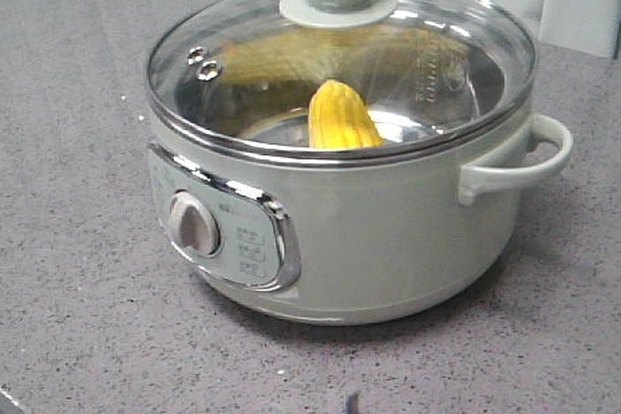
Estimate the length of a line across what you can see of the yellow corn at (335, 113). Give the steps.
True span ~ 4.3 cm
Edges: (309, 113), (368, 113)
Apparent span = 368 - 309 = 59 px
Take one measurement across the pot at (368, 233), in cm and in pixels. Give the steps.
True span ~ 23.3 cm
Edges: (149, 154), (569, 154)
Apparent span = 569 - 149 = 420 px
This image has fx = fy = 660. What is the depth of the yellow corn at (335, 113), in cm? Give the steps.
Distance = focal length * true span / apparent span = 660 * 4.3 / 59 = 48.1 cm
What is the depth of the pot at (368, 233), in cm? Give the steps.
Distance = focal length * true span / apparent span = 660 * 23.3 / 420 = 36.6 cm
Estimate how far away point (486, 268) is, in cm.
43.1
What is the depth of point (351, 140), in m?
0.416
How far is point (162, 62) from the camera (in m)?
0.420
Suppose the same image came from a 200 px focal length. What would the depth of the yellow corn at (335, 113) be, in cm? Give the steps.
Distance = focal length * true span / apparent span = 200 * 4.3 / 59 = 14.6 cm
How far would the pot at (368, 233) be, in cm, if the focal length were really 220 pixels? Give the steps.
Distance = focal length * true span / apparent span = 220 * 23.3 / 420 = 12.2 cm
